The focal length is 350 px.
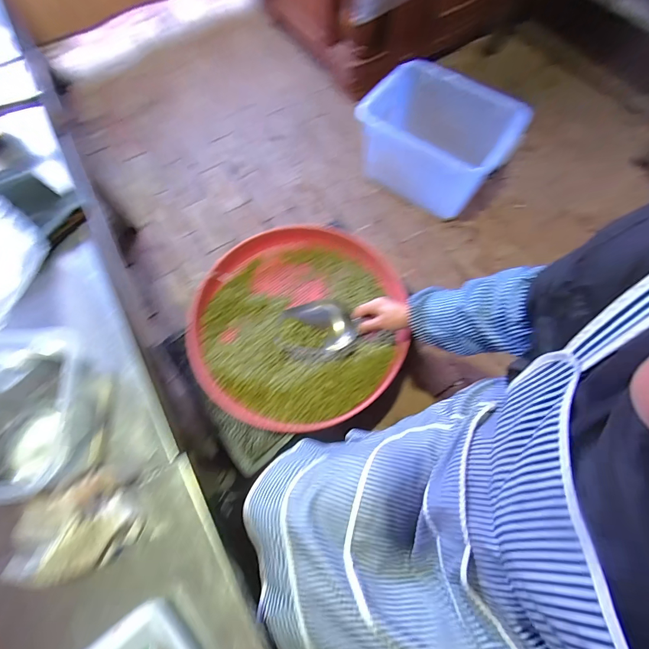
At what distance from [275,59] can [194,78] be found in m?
0.33

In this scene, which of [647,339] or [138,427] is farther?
[138,427]

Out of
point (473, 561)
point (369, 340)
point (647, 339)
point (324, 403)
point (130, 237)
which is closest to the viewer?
point (647, 339)

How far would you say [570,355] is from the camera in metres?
0.27

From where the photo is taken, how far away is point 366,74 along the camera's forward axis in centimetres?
142.1

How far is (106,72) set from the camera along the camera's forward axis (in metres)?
1.55

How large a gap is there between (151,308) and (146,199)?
1.575 feet

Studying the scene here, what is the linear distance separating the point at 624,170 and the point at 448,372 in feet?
3.17

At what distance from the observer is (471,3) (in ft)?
4.10

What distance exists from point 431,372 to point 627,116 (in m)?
1.12

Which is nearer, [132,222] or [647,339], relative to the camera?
[647,339]

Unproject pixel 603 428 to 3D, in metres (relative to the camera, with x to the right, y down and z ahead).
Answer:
(0.181, 0.068, 0.225)

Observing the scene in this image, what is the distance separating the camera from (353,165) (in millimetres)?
1469

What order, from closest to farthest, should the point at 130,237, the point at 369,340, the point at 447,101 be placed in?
1. the point at 369,340
2. the point at 447,101
3. the point at 130,237

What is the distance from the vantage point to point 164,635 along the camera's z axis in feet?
1.25

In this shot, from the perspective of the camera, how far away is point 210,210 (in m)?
1.32

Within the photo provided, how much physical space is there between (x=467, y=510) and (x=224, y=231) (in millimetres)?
1151

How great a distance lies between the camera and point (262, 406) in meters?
0.77

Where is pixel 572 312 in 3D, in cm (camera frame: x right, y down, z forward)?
(19.3, -0.9, 27.0)

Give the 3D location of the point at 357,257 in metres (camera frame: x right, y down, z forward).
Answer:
(0.089, -0.181, 0.934)

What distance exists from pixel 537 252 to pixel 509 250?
10.5cm

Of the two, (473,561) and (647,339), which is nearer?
(647,339)

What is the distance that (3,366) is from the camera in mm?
432
